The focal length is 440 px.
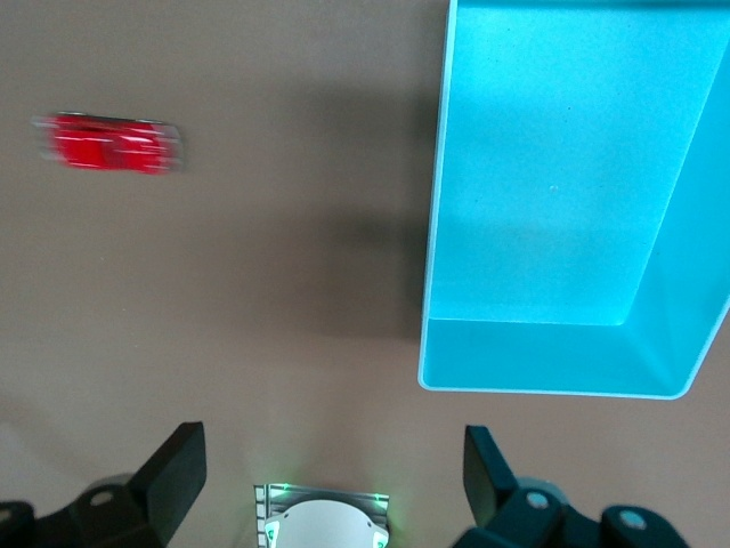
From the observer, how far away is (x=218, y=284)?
473 mm

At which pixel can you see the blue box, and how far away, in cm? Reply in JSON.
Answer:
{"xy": [548, 377], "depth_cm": 40.7}

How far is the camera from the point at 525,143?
39.4 cm

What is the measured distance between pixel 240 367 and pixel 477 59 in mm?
410

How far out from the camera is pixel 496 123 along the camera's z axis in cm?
38.7

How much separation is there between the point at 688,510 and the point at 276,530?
58.9 cm

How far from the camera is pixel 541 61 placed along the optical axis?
1.189 ft

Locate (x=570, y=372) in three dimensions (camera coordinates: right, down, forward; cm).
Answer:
(19.1, 9.1, 41.2)

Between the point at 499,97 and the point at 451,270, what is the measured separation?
6.64 inches

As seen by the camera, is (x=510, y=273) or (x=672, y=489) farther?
(x=672, y=489)

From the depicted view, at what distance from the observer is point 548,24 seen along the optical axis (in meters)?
0.350

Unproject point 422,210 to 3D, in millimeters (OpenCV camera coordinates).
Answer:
(53, -63, 425)

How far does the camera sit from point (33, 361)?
0.534 m

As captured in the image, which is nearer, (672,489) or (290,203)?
(290,203)

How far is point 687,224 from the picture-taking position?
391mm

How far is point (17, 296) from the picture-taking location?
0.489 m

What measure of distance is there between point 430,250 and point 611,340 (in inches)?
9.78

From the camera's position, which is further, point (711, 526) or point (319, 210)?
point (711, 526)
